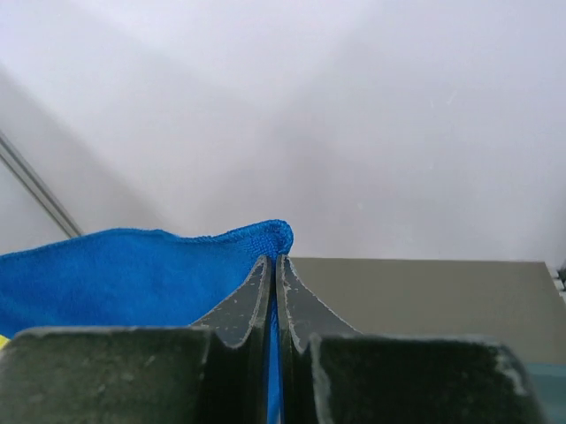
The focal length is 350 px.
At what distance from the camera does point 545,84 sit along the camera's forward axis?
0.498 m

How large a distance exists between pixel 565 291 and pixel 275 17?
0.755 metres

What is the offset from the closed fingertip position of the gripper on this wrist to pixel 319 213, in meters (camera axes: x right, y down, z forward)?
(0.083, -0.024, 0.605)

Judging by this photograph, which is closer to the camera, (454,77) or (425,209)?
(454,77)

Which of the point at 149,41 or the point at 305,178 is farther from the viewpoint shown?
the point at 305,178

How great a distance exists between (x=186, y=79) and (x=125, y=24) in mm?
120

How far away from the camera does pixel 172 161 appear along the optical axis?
72.5 centimetres

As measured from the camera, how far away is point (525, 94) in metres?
0.512

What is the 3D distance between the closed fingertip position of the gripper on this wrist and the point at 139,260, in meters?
0.116

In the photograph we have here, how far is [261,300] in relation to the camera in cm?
9.4

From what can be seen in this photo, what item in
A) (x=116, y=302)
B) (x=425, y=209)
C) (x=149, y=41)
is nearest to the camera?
(x=116, y=302)

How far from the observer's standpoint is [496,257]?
0.751m

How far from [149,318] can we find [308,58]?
1.495 ft

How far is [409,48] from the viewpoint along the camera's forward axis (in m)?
0.498

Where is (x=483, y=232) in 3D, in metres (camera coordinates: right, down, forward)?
(0.413, 0.037, 0.709)

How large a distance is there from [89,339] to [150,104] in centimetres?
68.3

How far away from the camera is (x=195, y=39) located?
54.4 centimetres

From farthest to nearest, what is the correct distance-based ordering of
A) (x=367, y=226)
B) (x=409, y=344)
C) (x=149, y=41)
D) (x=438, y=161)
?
(x=367, y=226) → (x=438, y=161) → (x=149, y=41) → (x=409, y=344)

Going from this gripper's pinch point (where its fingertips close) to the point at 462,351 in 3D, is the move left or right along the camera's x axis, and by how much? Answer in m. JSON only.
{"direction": "right", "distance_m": 0.021}

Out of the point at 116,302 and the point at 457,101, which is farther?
the point at 457,101

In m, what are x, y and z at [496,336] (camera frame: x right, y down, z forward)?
(0.399, 0.228, 0.639)

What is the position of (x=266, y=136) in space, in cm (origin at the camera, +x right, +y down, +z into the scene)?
(-3.0, -14.6, 64.3)

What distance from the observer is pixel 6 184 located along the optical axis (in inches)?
30.89

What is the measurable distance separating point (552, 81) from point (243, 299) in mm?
603

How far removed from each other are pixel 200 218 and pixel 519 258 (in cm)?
72.2

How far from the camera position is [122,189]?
812mm

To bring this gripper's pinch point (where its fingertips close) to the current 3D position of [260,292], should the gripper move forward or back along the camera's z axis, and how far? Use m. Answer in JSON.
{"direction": "back", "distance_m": 0.050}
